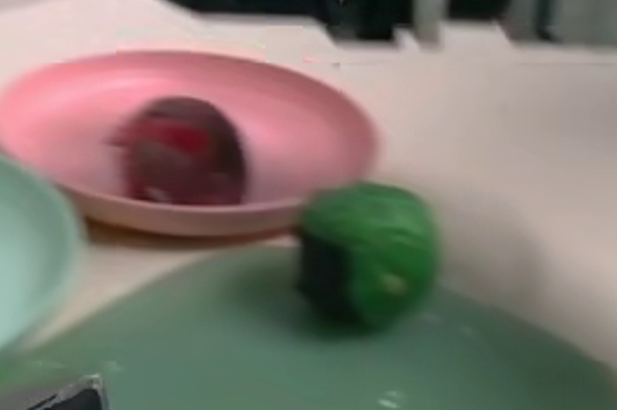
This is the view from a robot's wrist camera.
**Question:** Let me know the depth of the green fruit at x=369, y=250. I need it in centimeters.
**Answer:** about 32.8 cm

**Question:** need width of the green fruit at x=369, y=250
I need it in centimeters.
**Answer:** about 5.2 cm

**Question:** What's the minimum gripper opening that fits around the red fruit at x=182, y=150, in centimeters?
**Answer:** about 5.2 cm

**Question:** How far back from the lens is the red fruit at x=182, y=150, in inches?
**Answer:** about 15.1 in

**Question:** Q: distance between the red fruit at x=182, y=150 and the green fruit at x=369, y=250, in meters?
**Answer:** about 0.104 m

